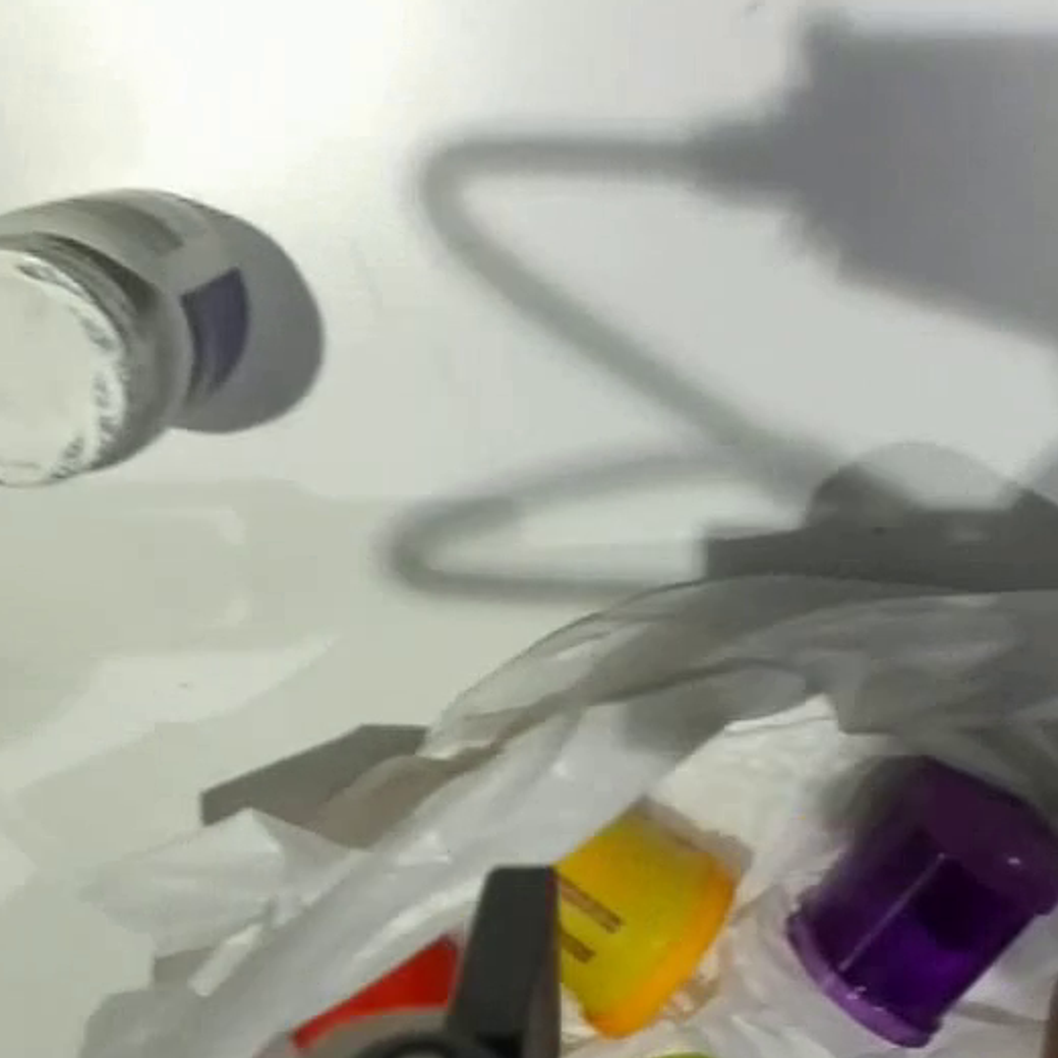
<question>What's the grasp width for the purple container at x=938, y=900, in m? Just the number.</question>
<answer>0.064</answer>
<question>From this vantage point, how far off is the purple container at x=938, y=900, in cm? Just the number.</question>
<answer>34.8</answer>
